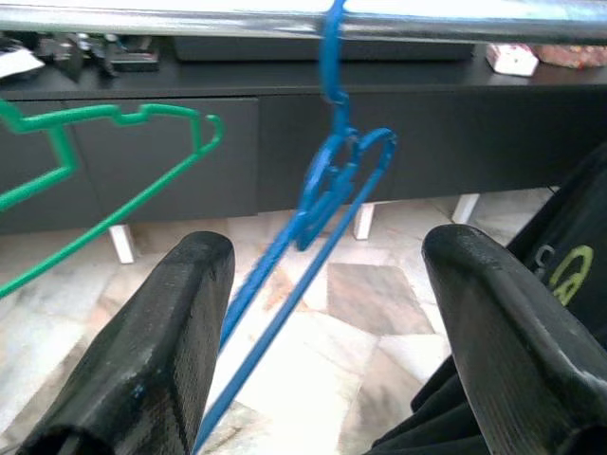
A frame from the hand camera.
Query: At what distance from the camera does pixel 337,352 appear? Reply in plain English.
Result: Pixel 337,352 sits about 37.7 inches away.
Query: At what distance from the camera does pixel 304,352 appear? Reply in plain English.
Result: Pixel 304,352 sits about 37.5 inches away.
Query: At what distance from the camera does pixel 93,100 appear? Reply in plain English.
Result: Pixel 93,100 sits about 29.5 inches away.
Query: At what distance from the camera does pixel 293,421 appear? Reply in plain English.
Result: Pixel 293,421 sits about 32.6 inches away.
Query: At what distance from the camera does pixel 272,22 appear? Reply in plain English.
Result: Pixel 272,22 sits about 6.7 inches away.
